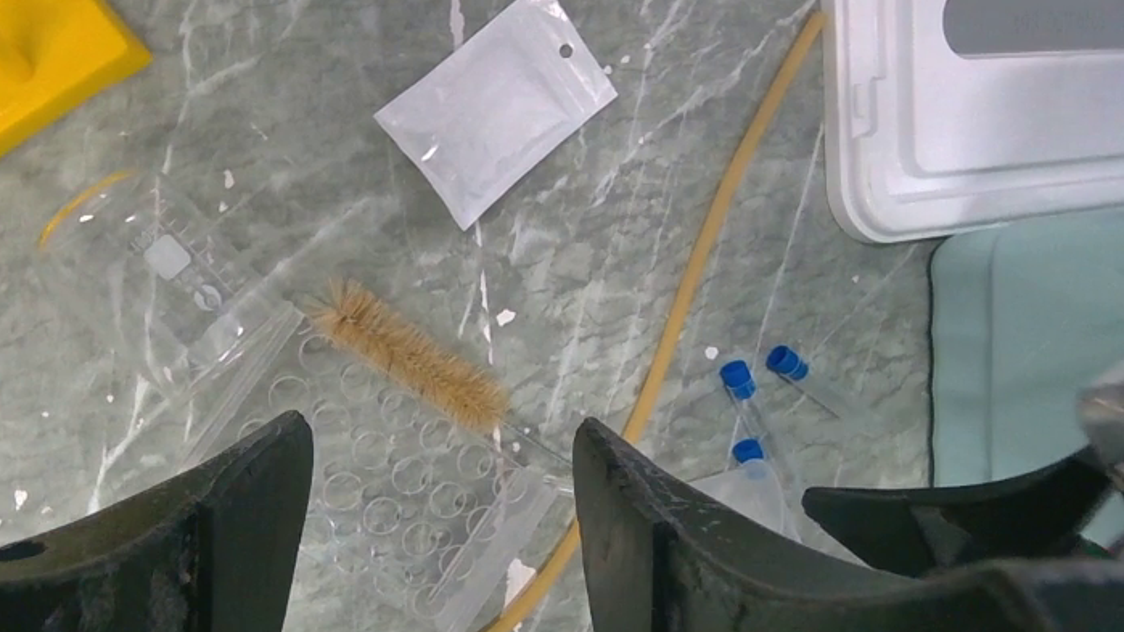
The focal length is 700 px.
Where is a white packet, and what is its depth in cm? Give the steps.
Pixel: (488, 114)
Edge pixels: (458, 50), (544, 157)
Size in the image = √((544 - 458)² + (157 - 50)²) = 137 px
Real size ≈ 5.7 cm
Distance from the camera = focal length · real size / size in the image = 700 · 5.7 / 137 = 29.1 cm
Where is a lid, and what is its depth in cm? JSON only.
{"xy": [989, 60], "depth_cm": 36.2}
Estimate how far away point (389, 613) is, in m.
0.31
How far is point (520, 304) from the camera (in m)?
0.31
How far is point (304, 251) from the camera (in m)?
0.28
